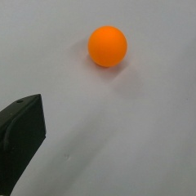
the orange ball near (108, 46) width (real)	0.04 m
